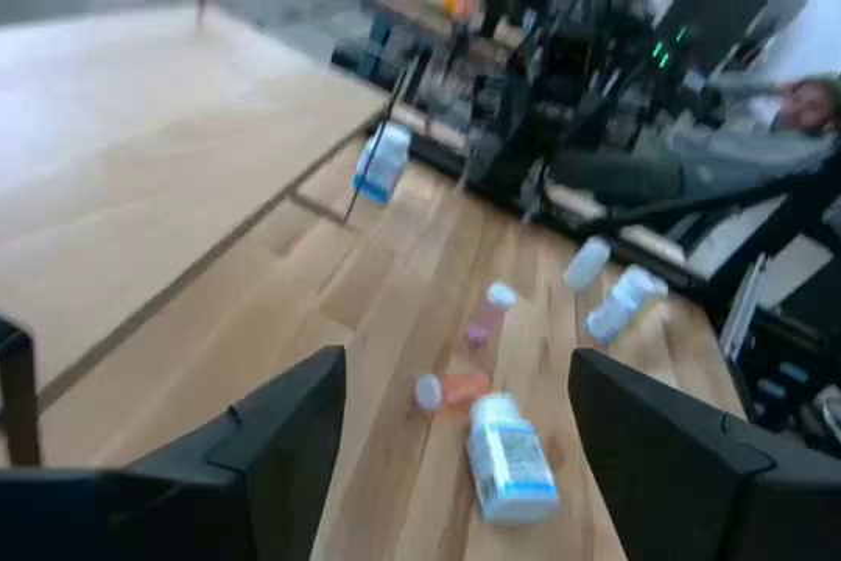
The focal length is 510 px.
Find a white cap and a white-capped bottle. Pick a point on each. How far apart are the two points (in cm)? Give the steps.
White cap: pixel (427, 384), depth ≈ 40.2 cm
White-capped bottle: pixel (510, 468), depth ≈ 34.5 cm
Offset in the image plane ≈ 7.3 cm
Depth offset = 40.2 - 34.5 = 5.7 cm
Distance = sqrt(offset in the image plane^2 + depth offset^2) = sqrt(7.3^2 + 5.7^2) = 9.3 cm
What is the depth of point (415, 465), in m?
0.361
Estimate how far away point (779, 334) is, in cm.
75.2
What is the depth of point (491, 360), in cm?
47.9
